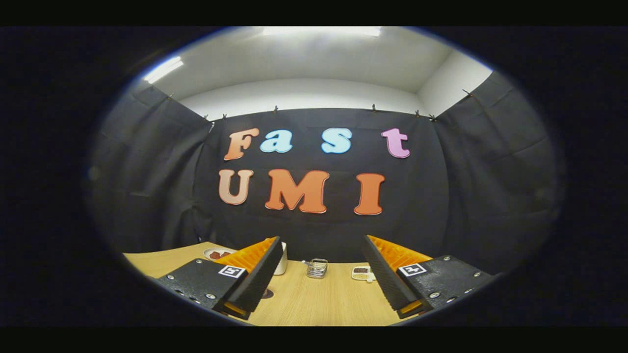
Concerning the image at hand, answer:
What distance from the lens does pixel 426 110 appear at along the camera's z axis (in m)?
1.61

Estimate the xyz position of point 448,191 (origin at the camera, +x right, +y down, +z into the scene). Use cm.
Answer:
(91.3, 6.9, 86.4)

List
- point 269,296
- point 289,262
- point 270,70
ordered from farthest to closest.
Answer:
point 270,70 → point 289,262 → point 269,296

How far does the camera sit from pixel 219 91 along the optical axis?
5.167 ft

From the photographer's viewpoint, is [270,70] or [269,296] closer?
[269,296]

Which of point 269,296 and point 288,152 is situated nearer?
point 269,296

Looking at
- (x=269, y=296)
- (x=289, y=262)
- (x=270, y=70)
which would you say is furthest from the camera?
(x=270, y=70)

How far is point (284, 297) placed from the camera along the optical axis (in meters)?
0.47

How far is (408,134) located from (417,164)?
255 mm

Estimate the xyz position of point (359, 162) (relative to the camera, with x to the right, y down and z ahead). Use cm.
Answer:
(24.9, -14.3, 94.8)

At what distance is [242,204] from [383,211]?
0.89m

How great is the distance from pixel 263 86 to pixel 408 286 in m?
2.24

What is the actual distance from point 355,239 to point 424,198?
0.54 metres

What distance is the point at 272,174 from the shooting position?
97.7 cm

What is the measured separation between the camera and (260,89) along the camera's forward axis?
5.169 ft

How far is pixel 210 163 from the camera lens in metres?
1.02

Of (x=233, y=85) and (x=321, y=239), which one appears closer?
(x=321, y=239)

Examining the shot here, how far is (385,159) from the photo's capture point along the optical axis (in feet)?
3.08

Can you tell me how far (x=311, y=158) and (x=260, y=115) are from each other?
1.940ft

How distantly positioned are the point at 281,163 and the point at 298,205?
1.045ft

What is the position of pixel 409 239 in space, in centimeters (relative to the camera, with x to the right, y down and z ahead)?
(56.8, 40.7, 83.6)

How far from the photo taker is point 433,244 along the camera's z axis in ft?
2.66

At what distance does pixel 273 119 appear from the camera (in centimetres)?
106.4
